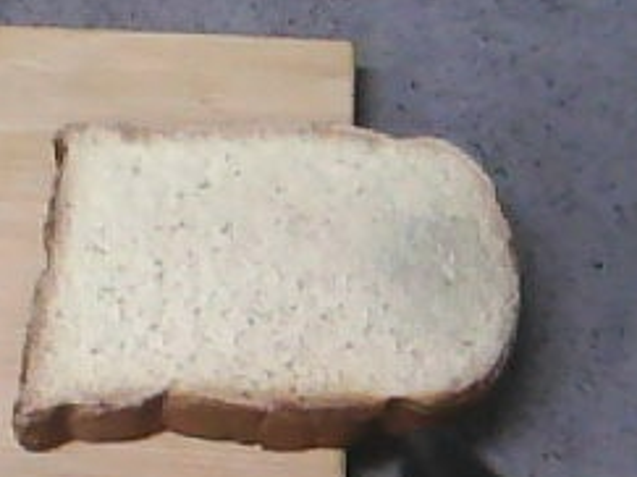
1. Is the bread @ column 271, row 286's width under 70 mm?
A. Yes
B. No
B.
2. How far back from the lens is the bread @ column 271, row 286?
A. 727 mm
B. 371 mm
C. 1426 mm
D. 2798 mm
B.
